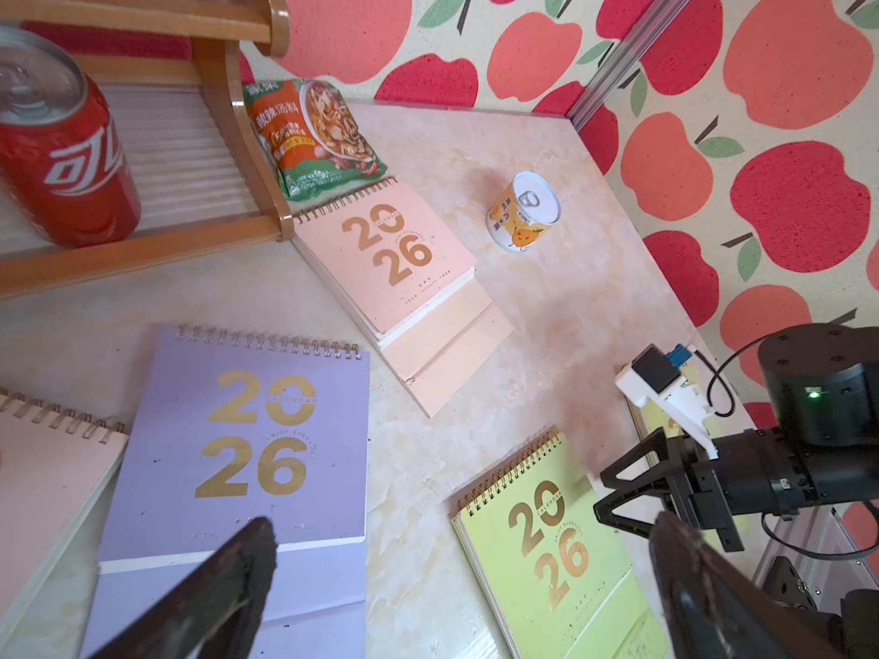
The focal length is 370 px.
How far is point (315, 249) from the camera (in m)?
0.34
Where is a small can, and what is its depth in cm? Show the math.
Location: (527, 209)
Edge pixels: (495, 240), (549, 185)
Apparent size = √((549 − 495)² + (240 − 185)²) = 77 px
Actual size ≈ 9.5 cm
Distance from the camera = focal length × actual size / apparent size = 370 × 9.5 / 77 = 45.6 cm
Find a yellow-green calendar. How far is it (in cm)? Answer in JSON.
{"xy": [549, 561], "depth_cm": 32.9}
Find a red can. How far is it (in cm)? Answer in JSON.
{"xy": [21, 106], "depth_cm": 17.7}
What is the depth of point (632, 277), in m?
0.60
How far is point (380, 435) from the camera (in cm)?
31.5
